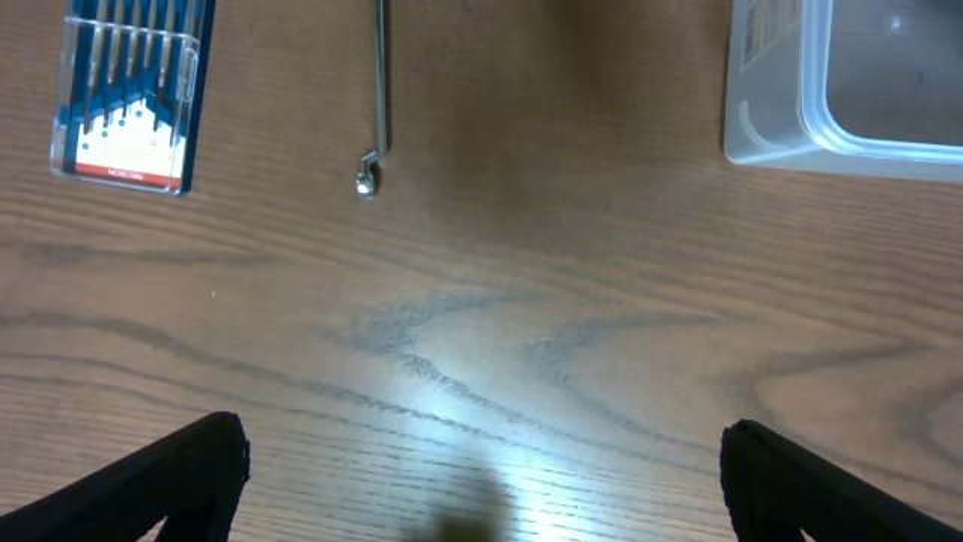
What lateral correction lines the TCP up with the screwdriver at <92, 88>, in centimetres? Just about 22.1 cm to the left.
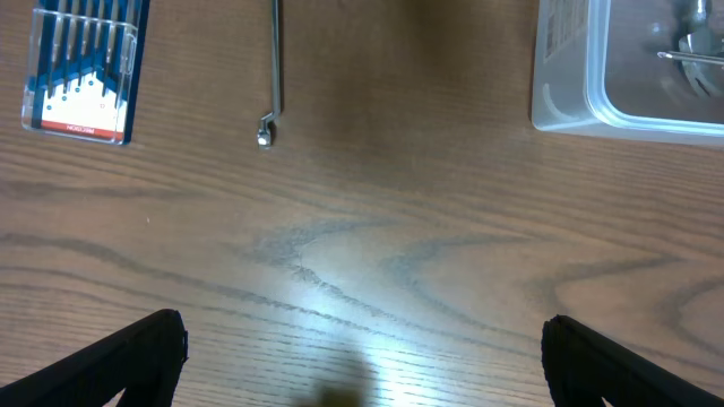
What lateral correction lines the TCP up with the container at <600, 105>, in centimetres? Just about 11.3 cm to the right.
